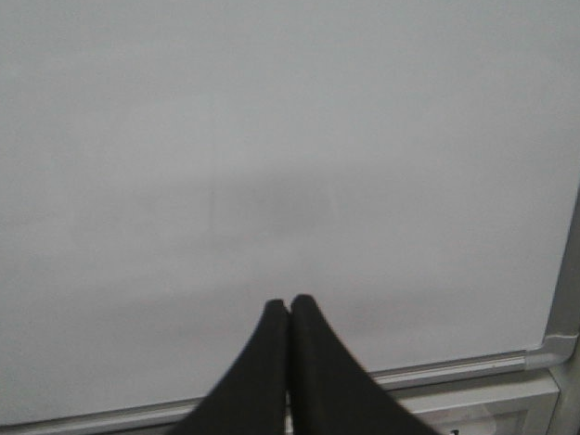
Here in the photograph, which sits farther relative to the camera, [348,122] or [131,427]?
[131,427]

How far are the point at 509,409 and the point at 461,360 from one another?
75 millimetres

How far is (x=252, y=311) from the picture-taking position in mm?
267

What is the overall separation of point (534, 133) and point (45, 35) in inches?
8.50

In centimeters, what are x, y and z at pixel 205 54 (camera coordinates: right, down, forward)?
(-3.4, -6.6, 18.4)

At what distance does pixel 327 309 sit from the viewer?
27.2 cm

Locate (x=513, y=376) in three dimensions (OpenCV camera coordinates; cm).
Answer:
(16.8, 11.9, 34.7)

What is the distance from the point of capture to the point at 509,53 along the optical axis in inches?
7.63

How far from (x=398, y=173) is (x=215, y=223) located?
94 millimetres

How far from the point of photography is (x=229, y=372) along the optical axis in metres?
0.08

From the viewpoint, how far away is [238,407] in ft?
0.23

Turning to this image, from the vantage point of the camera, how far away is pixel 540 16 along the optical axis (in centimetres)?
18.6

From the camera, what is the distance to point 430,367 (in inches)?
12.34

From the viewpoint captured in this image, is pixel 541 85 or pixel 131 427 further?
pixel 131 427

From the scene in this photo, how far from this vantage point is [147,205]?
221mm

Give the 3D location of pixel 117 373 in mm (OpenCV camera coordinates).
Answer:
(-108, 97, 288)

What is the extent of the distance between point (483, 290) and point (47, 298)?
248 mm

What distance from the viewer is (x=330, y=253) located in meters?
0.25

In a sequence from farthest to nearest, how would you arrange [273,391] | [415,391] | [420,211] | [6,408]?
[415,391]
[6,408]
[420,211]
[273,391]

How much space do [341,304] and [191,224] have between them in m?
0.10

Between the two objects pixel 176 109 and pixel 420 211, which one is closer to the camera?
pixel 176 109

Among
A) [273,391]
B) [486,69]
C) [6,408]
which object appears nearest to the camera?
[273,391]

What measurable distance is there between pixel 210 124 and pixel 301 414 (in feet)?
0.49
